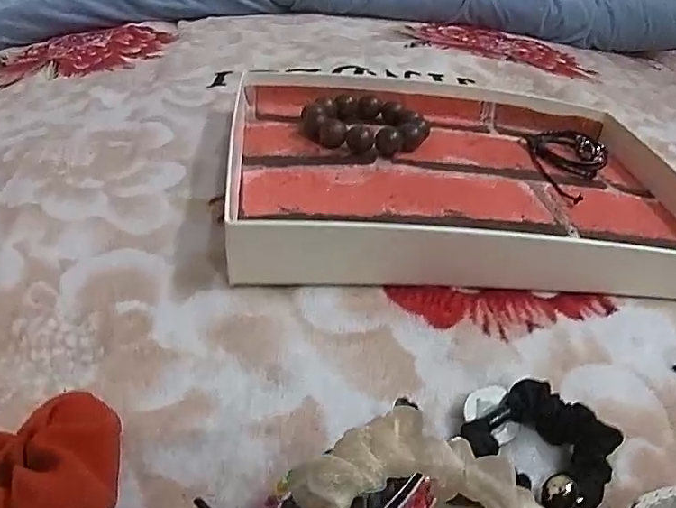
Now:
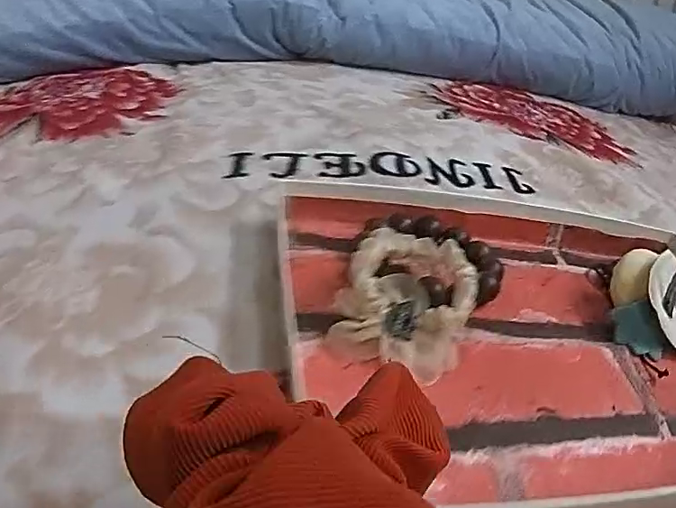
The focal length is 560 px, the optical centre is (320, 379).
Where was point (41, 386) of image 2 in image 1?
[44, 201]
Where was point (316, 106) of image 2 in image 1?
[294, 41]
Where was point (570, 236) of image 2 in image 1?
[504, 114]
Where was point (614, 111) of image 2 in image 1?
[587, 47]
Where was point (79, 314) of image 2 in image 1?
[79, 166]
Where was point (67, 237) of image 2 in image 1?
[74, 129]
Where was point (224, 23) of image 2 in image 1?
out of view
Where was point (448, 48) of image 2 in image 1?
out of view
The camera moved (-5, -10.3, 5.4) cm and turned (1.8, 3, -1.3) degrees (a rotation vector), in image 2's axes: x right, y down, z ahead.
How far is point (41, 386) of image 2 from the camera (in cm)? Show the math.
Match in image 1: (44, 201)
Lens distortion: too large to triangulate
Depth by eye ≈ 23.9 cm
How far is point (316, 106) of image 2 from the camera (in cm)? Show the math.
Match in image 1: (294, 41)
Lens distortion: too large to triangulate
Depth by eye ≈ 55.2 cm
